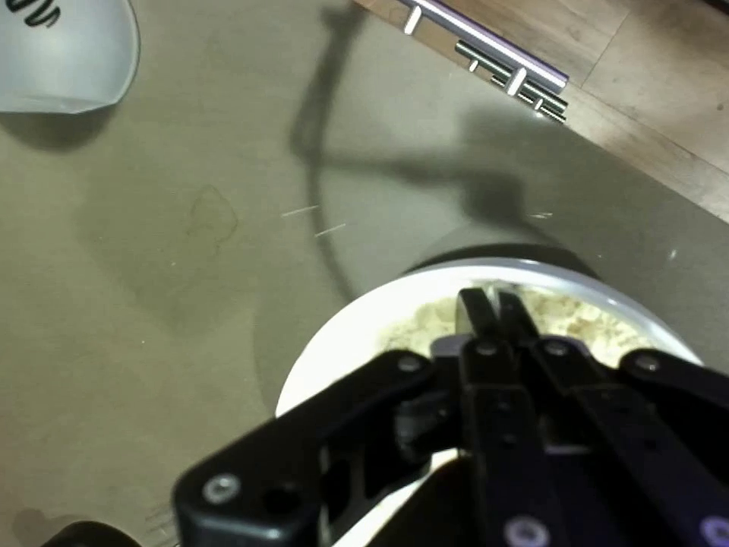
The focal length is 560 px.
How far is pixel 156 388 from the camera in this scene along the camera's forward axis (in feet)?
1.045

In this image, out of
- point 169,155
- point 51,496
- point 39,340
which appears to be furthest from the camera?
point 51,496

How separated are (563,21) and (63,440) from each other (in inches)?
41.18

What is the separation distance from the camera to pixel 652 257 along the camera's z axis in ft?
0.721

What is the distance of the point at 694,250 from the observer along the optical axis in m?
0.214

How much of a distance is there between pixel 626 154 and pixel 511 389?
1.083 meters

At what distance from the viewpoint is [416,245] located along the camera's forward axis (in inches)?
9.90

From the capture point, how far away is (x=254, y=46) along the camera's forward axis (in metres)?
0.256

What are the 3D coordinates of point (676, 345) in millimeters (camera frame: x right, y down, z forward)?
(95, 22, 165)

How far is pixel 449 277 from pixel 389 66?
0.355 feet

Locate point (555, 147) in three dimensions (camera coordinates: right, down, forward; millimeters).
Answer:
(78, -51, 223)

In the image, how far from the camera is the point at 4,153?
0.318 meters

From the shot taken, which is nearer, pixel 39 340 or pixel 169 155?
pixel 169 155

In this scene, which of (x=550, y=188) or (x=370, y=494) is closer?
(x=370, y=494)

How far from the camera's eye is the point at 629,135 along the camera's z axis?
3.395 feet

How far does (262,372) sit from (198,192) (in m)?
0.097

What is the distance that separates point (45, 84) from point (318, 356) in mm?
167

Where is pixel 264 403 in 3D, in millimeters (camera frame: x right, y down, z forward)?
(-52, 68, 297)

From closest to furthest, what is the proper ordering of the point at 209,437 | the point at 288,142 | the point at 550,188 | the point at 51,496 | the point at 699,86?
the point at 550,188 → the point at 288,142 → the point at 209,437 → the point at 51,496 → the point at 699,86

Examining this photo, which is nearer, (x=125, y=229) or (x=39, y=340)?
(x=125, y=229)

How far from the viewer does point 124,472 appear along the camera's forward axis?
0.341m

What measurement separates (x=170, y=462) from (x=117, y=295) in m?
0.101

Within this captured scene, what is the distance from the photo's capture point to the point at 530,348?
130 mm
